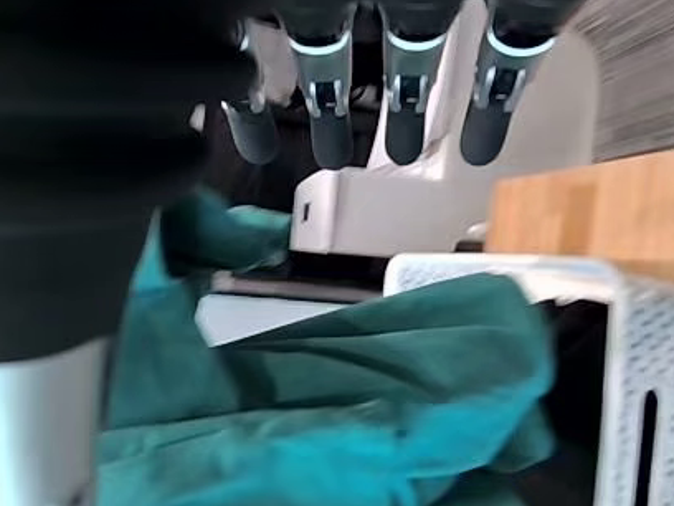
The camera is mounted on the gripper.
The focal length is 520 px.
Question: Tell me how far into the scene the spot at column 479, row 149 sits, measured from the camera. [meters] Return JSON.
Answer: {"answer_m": 0.164}

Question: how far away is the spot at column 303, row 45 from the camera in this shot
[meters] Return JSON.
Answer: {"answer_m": 0.132}

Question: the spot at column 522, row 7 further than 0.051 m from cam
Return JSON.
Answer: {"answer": true}

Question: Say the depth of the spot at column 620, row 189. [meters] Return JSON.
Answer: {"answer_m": 0.439}

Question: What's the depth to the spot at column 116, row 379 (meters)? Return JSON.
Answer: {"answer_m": 0.175}

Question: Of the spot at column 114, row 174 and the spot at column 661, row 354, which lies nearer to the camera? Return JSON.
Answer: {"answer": "spot at column 114, row 174"}

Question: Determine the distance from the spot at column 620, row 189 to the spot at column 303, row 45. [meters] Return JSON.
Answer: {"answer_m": 0.393}

